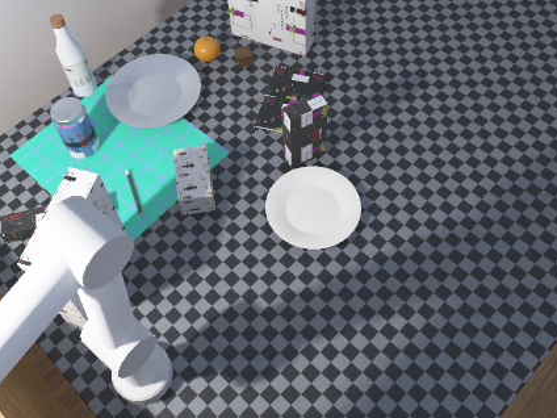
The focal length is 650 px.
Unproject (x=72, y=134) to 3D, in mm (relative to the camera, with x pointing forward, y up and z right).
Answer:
(1375, 160, -445)

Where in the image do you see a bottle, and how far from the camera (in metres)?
(72,58), 1.437 metres

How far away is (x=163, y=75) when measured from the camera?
157.1 centimetres

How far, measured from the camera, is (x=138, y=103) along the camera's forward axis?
1530mm

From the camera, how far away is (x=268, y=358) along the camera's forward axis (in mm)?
1224

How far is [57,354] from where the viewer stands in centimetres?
123.8

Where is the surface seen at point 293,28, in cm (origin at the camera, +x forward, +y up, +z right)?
(152.5, 43.3, 3.7)

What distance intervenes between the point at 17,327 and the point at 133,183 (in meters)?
0.69

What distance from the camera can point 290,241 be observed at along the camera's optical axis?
1321 mm

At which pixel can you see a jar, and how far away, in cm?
(74, 128), 136.0 cm

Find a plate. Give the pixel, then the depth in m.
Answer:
(313, 208), 1.373 m

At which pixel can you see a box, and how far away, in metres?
(193, 180), 1.348 metres

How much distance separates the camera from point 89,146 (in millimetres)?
1433

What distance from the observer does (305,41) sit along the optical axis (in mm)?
1548

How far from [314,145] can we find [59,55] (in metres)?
0.61

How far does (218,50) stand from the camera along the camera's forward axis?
1.57m

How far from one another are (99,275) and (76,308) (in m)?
0.41
